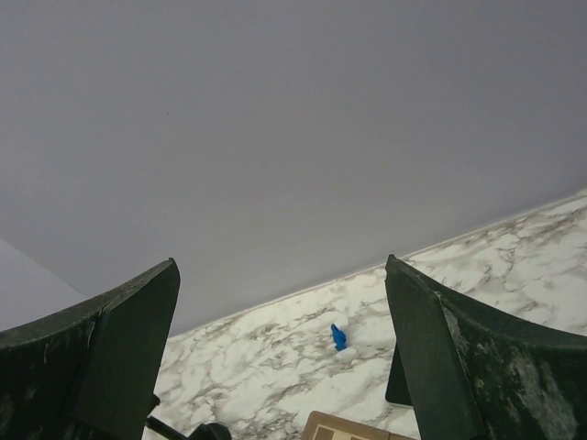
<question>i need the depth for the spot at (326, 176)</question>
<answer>0.683 m</answer>
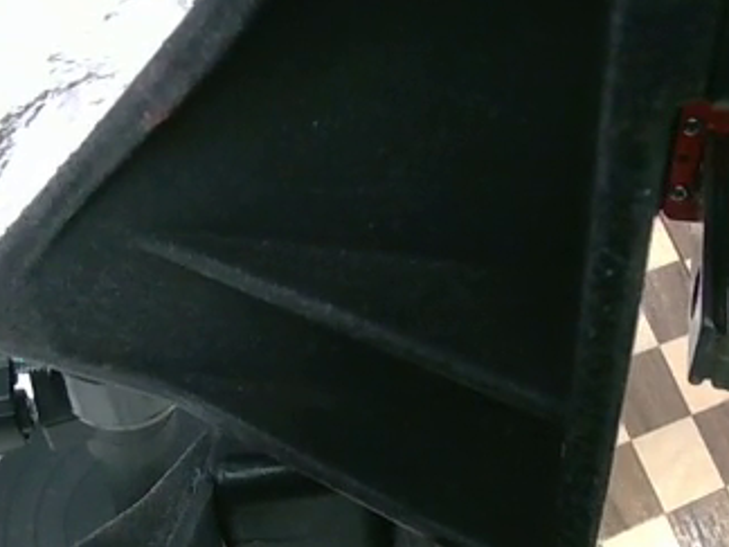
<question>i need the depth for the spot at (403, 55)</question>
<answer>0.067 m</answer>
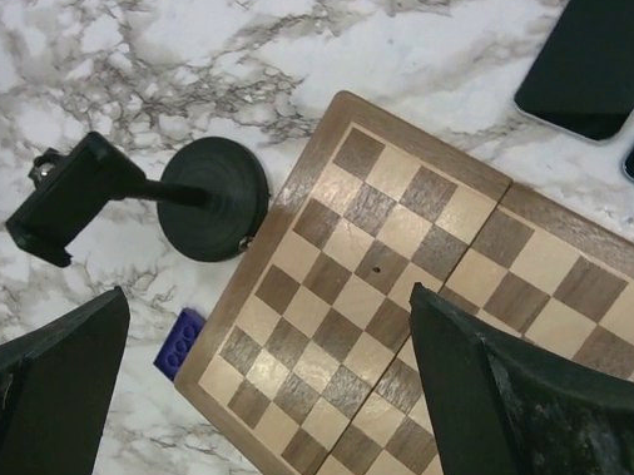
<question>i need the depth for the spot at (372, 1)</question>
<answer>0.394 m</answer>
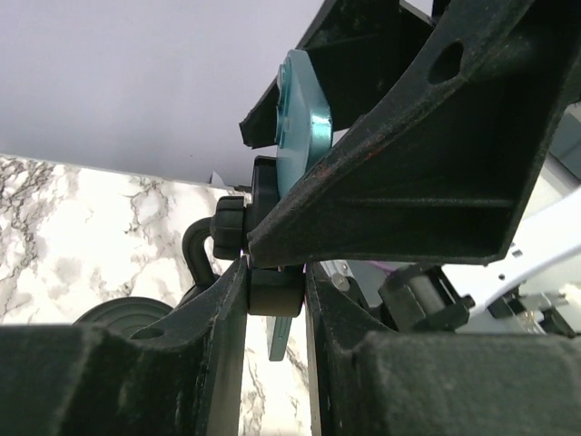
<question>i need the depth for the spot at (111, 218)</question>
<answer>0.375 m</answer>
